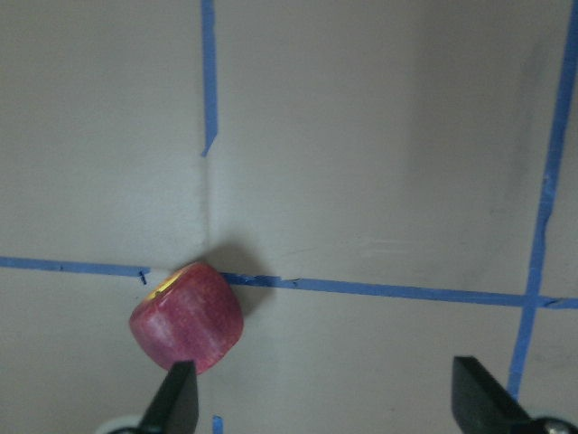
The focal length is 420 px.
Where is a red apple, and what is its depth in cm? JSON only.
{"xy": [190, 320], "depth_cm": 28.3}
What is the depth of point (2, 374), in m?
0.401
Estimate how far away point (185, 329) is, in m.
0.282
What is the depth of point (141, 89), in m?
0.310
